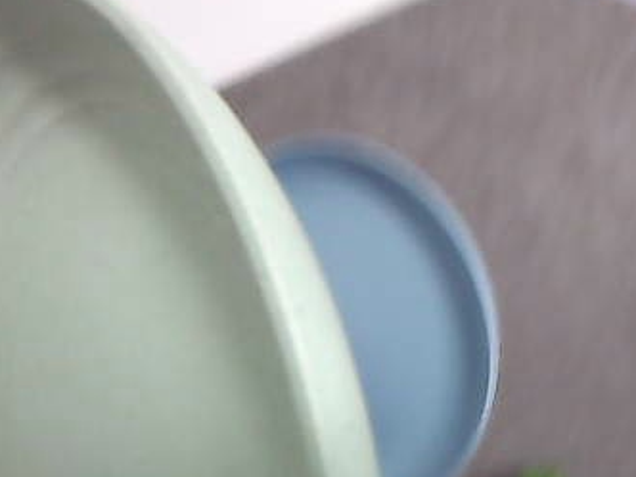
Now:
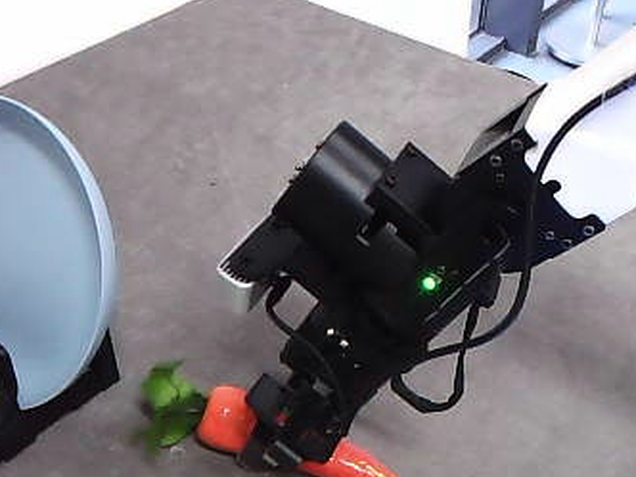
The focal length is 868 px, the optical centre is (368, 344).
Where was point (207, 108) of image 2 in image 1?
[502, 110]
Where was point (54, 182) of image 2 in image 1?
[414, 255]
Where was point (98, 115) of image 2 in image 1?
[378, 113]
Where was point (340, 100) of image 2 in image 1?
out of view
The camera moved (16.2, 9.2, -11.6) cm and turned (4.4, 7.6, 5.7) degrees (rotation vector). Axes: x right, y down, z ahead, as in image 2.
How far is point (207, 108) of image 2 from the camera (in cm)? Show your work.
Same point in image 1: (502, 110)
Lens distortion: small
With the camera's turn undone = (502, 110) rotated by (-4.4, -7.6, -5.7) degrees = (365, 176)
Parallax in x = 365 - 207 = 158 px
Pixels from centre = 365 - 368 = -3 px
Depth = (focal length × move right - pixels from centre × move ahead) / parallax = (868 × 16.2 - (-3) × (-11.6)) / 158 = (14061.6 - 34.8) / 158 = 14026.8 / 158 = 88.8 cm
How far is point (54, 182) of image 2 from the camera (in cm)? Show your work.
Same point in image 1: (414, 255)
Lens distortion: small
With the camera's turn undone = (414, 255) rotated by (-4.4, -7.6, -5.7) degrees = (293, 323)
Parallax in x = 293 - 54 = 239 px
Pixels from centre = 293 - 368 = -75 px
Depth = (focal length × move right - pixels from centre × move ahead) / parallax = (868 × 16.2 - (-75) × (-11.6)) / 239 = (14061.6 - 870) / 239 = 13191.6 / 239 = 55.2 cm
